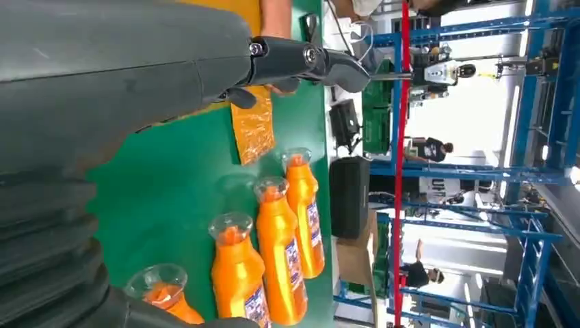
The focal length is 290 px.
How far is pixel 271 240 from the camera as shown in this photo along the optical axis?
1.693ft

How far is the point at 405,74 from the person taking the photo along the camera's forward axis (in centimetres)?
220.3
